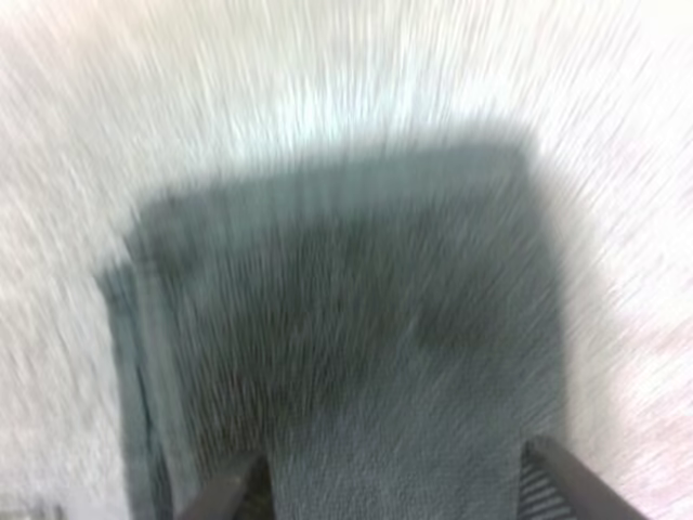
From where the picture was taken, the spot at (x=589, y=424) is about 222 millimetres away.
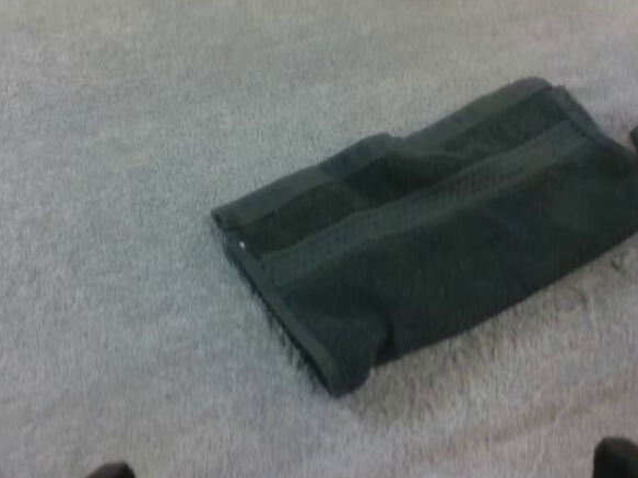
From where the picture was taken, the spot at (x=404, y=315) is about 390 millimetres away.
